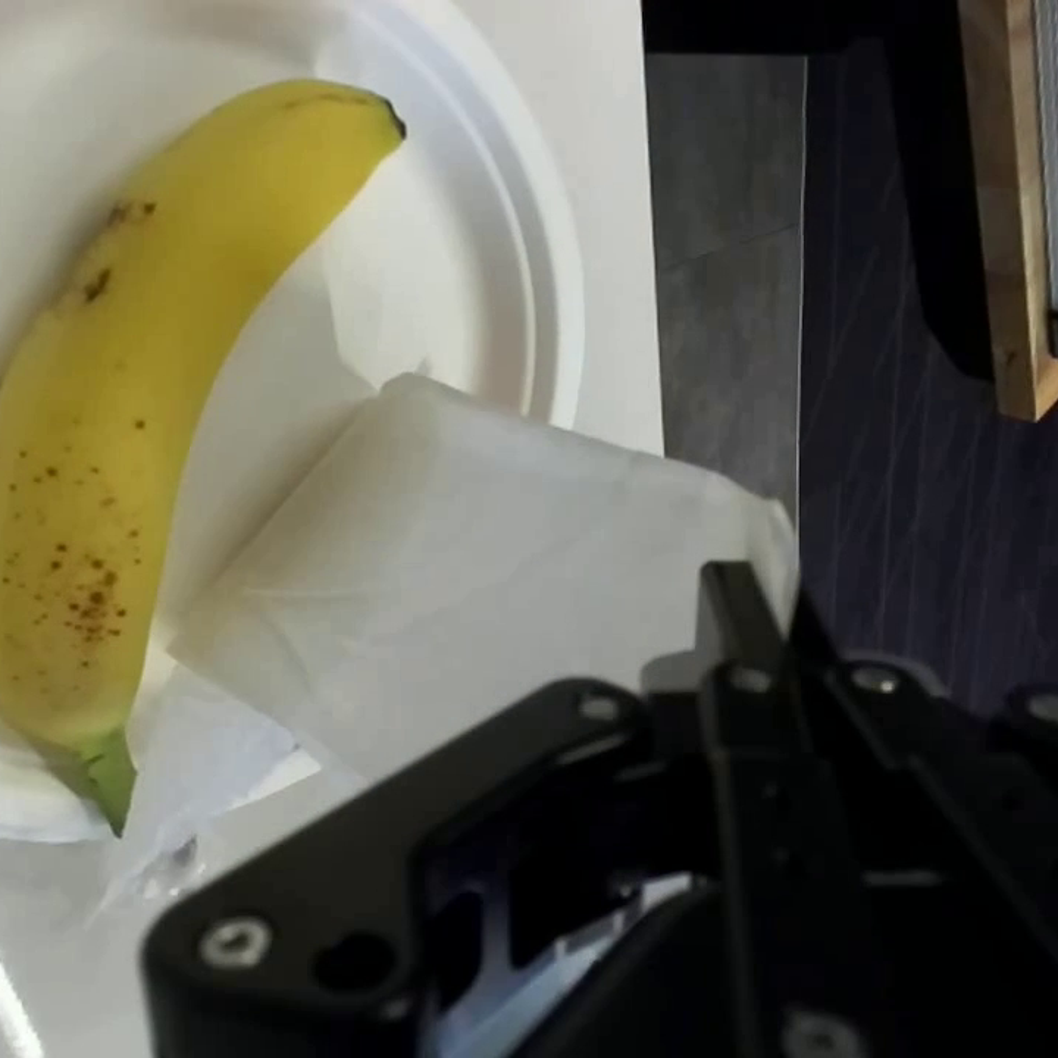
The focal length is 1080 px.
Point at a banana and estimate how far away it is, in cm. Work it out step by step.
Position in the image: (244, 188)
Edges: (12, 723), (273, 84)
Size in the image = √((273 - 12)² + (723 - 84)²) = 690 px
True size ≈ 15.4 cm
Depth = focal length × true size / size in the image = 1080 × 15.4 / 690 = 24.1 cm
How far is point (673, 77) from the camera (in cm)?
146.4
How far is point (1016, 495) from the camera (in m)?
2.466
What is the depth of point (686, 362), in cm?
165.7
